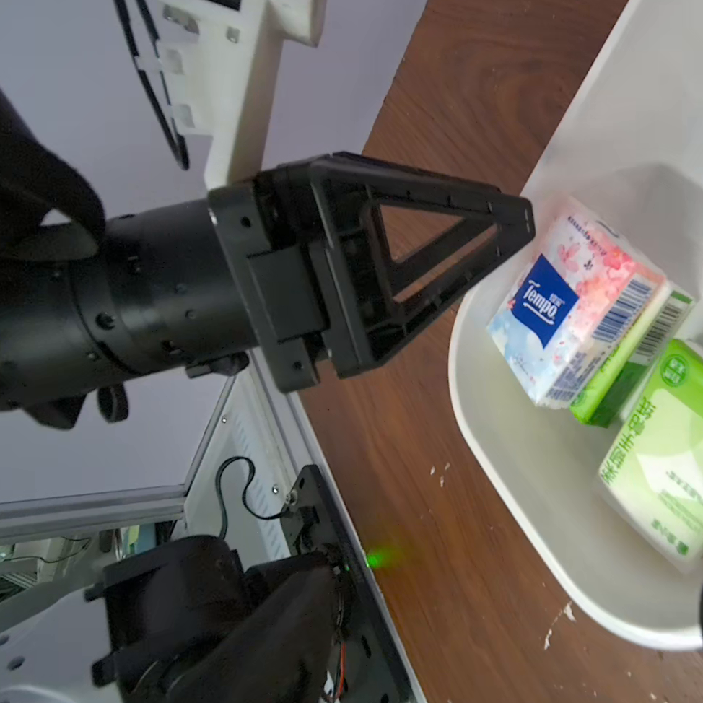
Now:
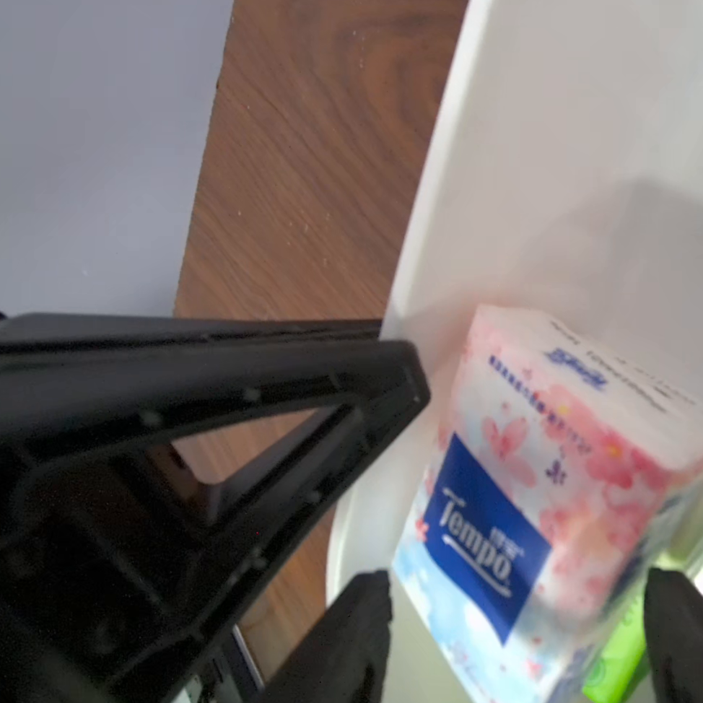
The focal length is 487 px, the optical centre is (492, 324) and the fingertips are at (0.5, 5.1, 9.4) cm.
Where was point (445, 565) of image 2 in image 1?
[521, 317]
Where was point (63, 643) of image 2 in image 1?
[357, 298]
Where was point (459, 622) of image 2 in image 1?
[522, 343]
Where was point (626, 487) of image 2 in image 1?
[617, 269]
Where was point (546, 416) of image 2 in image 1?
[589, 241]
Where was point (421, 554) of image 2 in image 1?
[508, 315]
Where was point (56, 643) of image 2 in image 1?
[356, 296]
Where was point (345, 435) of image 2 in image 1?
[490, 241]
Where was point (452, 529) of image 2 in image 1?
[530, 298]
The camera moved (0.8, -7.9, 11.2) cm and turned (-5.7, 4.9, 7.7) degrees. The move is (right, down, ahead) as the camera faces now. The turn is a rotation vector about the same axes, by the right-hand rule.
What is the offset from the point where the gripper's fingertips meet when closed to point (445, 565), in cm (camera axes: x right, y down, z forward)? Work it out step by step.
Same point in image 1: (521, 317)
Lens distortion: small
Corrected for the turn = (521, 317) rotated by (5.7, -4.9, -7.7) degrees = (475, 267)
Shift in y = 267 - 565 = -298 px
Pixels from centre = 267 - 324 = -57 px
Depth = (focal length · move down - pixels from centre · move ahead) / shift = (487 · (-7.9) - (-57) · 11.2) / (-298) = (-3847.3 - (-638.4)) / (-298) = -3208.9 / (-298) = 10.8 cm
Right of the camera ≈ -1.1 cm
Down from the camera ≈ 5.0 cm
Offset = (right, down, depth) - fingertips = (-1.1, 5.0, 10.8) - (0.5, 5.1, 9.4) = (-1.6, -0.1, 1.4) cm
Between the fingers? maybe
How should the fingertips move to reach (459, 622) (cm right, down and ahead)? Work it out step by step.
Same point in image 1: (522, 343)
Lens distortion: small
Corrected for the turn = (522, 343) rotated by (5.7, -4.9, -7.7) degrees = (479, 293)
Shift in y = 293 - 622 = -329 px
Pixels from centre = 293 - 324 = -31 px
Depth = (focal length · move down - pixels from centre · move ahead) / shift = (487 · (-7.9) - (-31) · 11.2) / (-329) = (-3847.3 - (-347.2)) / (-329) = -3500.1 / (-329) = 10.6 cm
Right of the camera ≈ -0.7 cm
Down from the camera ≈ 6.1 cm
Offset = (right, down, depth) - fingertips = (-0.7, 6.1, 10.6) - (0.5, 5.1, 9.4) = (-1.2, 1.0, 1.2) cm
Between the fingers? maybe
